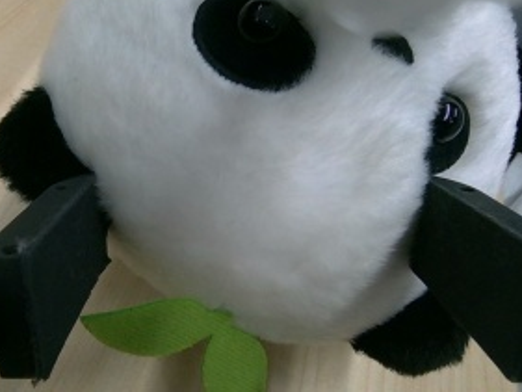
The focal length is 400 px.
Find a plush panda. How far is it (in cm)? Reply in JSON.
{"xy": [277, 78], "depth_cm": 7.7}
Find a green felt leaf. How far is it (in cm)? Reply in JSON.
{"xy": [153, 329], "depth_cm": 8.6}
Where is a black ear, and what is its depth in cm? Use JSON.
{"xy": [34, 158], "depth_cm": 8.7}
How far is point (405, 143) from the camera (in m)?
0.082
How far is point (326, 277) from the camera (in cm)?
7.9
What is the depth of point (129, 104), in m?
0.078
